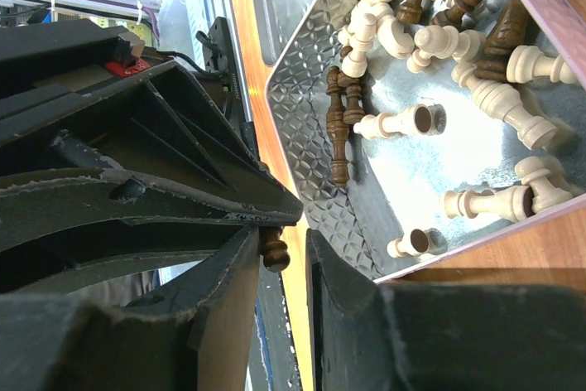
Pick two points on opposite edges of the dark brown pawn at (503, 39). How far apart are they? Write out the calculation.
Actual span ≈ 1.3 cm
Edges: (490, 33), (517, 45)
Span in the image = √((517 − 490)² + (45 − 33)²) = 30 px
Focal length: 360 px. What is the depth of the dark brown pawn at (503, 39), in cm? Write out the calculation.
Depth = focal length × actual span / span in the image = 360 × 1.3 / 30 = 15.6 cm
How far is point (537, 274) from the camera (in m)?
0.174
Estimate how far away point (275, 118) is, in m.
0.280
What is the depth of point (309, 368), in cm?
35.1
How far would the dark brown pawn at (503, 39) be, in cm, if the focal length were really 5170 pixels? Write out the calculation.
Depth = focal length × actual span / span in the image = 5170 × 1.3 / 30 = 224.0 cm
